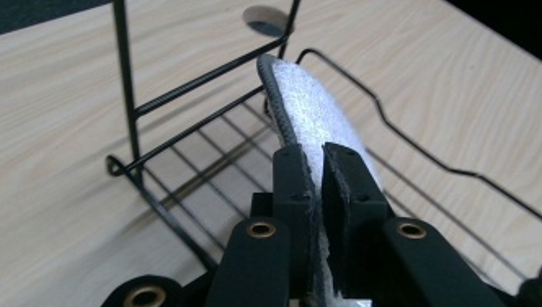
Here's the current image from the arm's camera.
- the camera and the point at 275,38 more than 800 mm apart?
a: No
b: Yes
- a
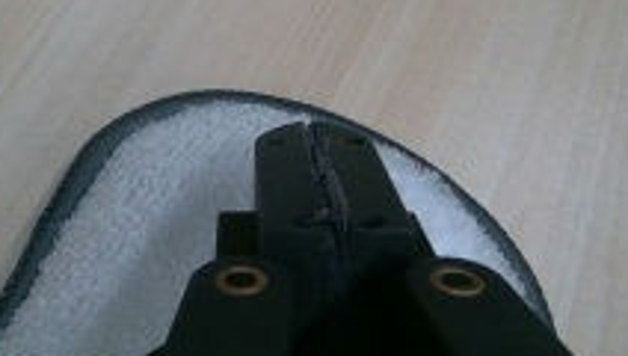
- the camera and the point at 330,289 more than 44 mm apart?
a: Yes
b: No
- a
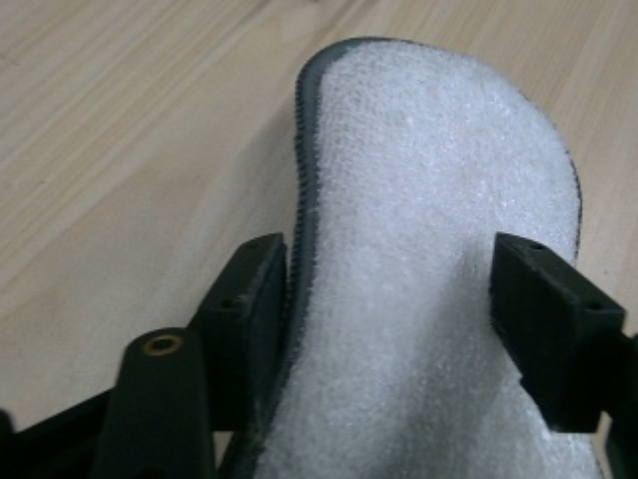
- the camera and the point at 164,358 more than 30 mm apart?
a: No
b: Yes
- b
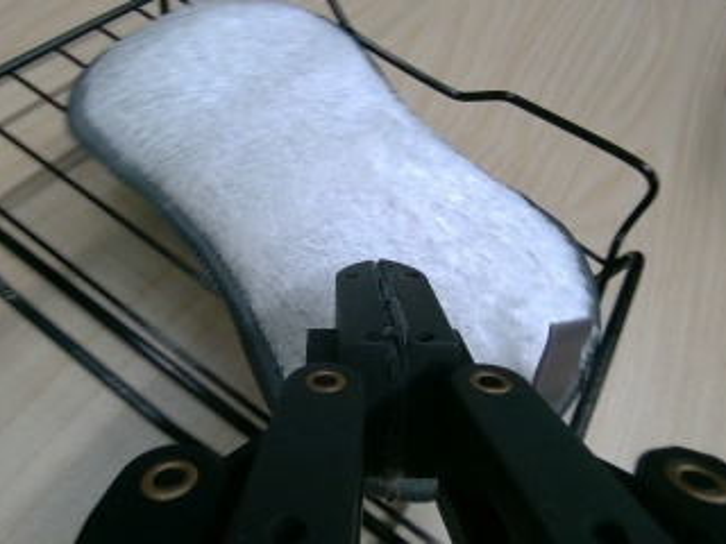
- the camera and the point at 53,180 more than 130 mm apart?
a: Yes
b: No
- a
